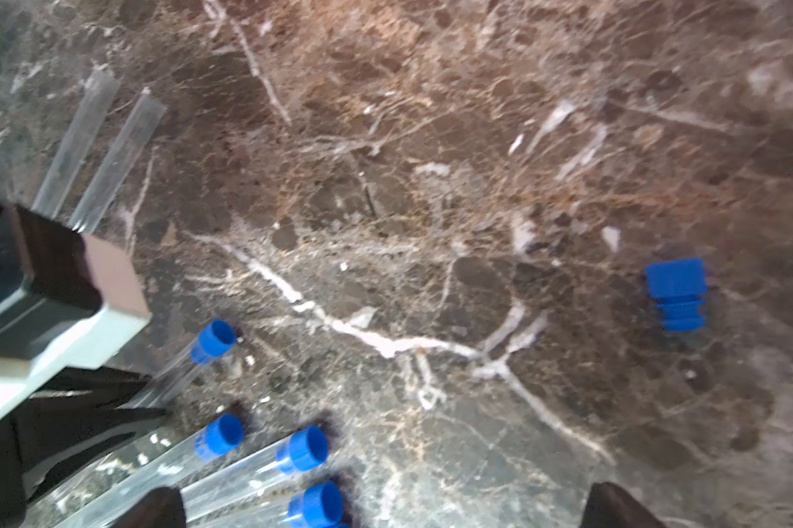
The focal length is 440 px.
Are your fingers closer to the test tube at (199, 449) or the blue stopper at (315, 511)?

the blue stopper

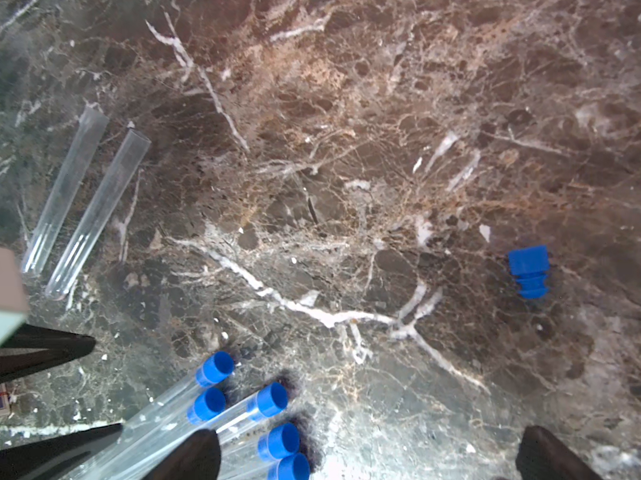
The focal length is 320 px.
Are your fingers closer to the test tube at (135, 145) or the small bright blue plastic stopper at (209, 403)?

the small bright blue plastic stopper

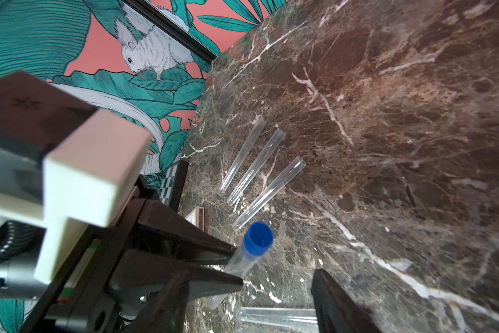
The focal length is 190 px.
Are your fingers closer to the blue stopper at (258, 239) or the test tube at (278, 135)?

the blue stopper

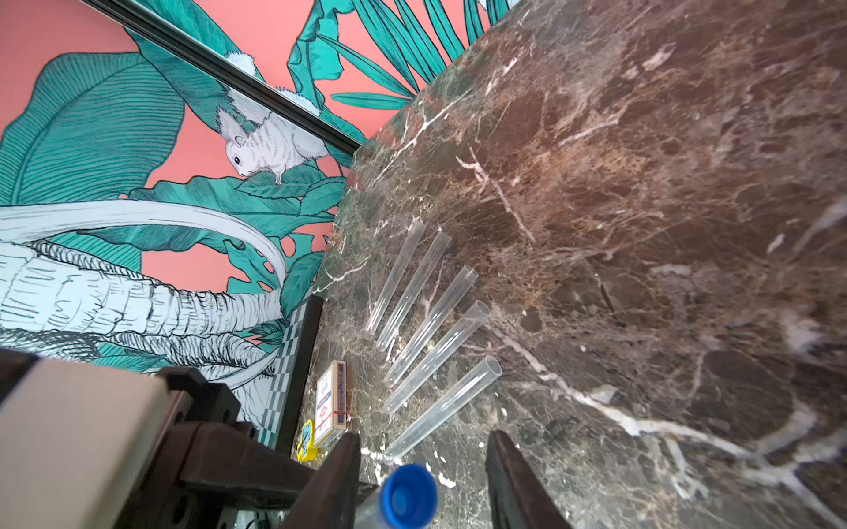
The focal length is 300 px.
Are your fingers closer to the tube at (466, 278) or the small box at (331, 395)?

the tube

